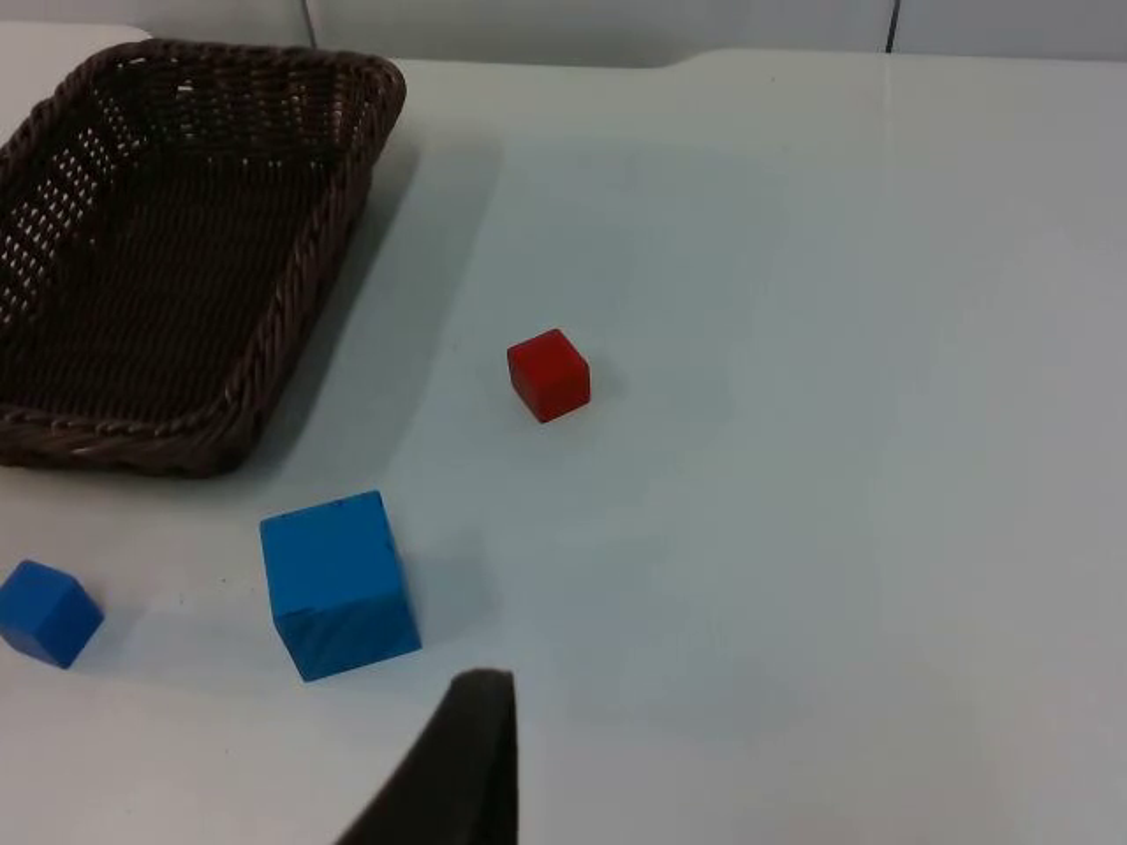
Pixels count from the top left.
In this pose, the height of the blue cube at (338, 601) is 5.0cm.
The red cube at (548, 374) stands 2.9cm high.
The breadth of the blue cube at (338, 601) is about 4.9cm.
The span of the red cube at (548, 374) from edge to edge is 3.5cm.
